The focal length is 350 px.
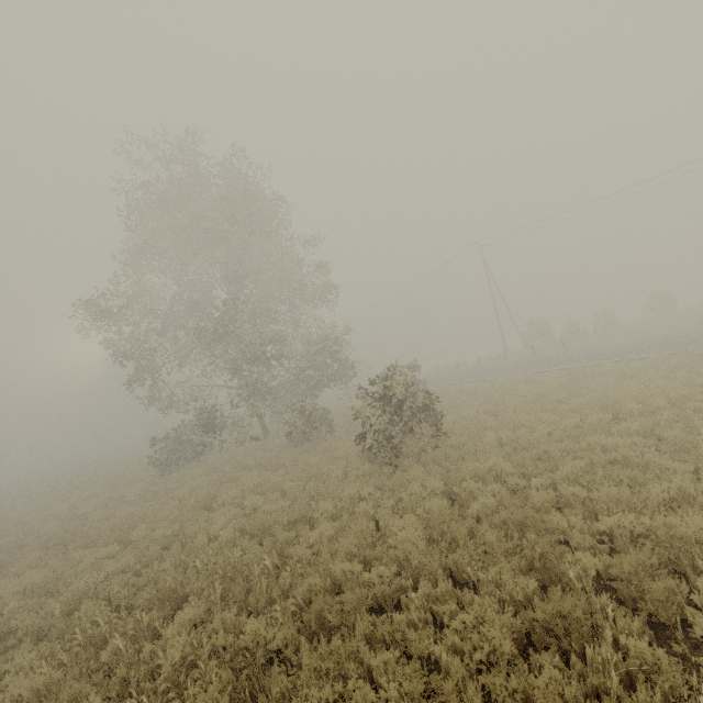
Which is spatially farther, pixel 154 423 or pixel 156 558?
pixel 154 423

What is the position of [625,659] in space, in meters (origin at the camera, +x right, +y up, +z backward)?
(3.05, -3.43, -3.91)

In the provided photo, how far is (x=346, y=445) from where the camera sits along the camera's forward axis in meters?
15.8

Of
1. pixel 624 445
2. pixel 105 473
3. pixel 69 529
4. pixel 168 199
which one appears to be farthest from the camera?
pixel 105 473

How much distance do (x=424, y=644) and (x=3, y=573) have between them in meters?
13.7

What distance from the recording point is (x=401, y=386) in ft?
38.9

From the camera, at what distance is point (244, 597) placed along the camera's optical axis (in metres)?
6.47

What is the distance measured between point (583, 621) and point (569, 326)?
32.4 metres

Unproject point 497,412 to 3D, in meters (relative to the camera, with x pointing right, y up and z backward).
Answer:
(6.15, -2.57, -14.84)

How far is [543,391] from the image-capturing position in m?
15.4

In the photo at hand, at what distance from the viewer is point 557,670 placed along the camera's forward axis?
3.71 meters

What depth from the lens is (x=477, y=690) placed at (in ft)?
12.2

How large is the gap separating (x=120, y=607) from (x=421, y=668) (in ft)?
22.2

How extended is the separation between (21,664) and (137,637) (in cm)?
204

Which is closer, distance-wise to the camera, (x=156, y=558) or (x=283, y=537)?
(x=283, y=537)

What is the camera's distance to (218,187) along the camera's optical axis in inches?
813

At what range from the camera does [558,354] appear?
2541 centimetres

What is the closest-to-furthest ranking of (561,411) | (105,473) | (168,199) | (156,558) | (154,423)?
(156,558) < (561,411) < (168,199) < (105,473) < (154,423)

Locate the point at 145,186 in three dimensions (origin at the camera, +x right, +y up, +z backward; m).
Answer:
(-11.54, 9.27, -19.70)

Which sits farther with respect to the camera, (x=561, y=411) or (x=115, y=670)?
(x=561, y=411)

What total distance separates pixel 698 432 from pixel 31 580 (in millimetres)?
17228

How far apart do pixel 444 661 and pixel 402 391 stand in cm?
807
